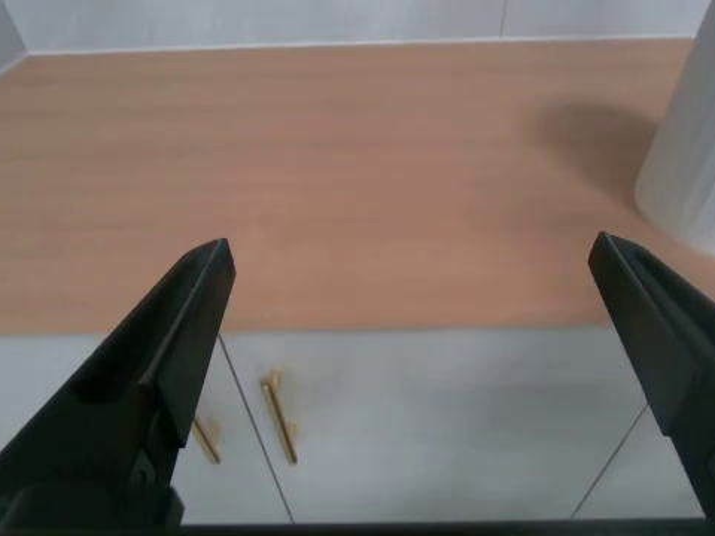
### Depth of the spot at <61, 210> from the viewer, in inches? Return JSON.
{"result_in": 19.2}

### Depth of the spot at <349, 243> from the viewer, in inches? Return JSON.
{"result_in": 16.7}

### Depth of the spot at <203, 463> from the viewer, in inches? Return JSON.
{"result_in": 21.7}

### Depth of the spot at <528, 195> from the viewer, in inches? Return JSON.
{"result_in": 18.2}

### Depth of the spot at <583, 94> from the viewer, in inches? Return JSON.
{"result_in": 24.5}

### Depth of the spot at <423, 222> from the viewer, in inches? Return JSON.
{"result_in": 17.3}

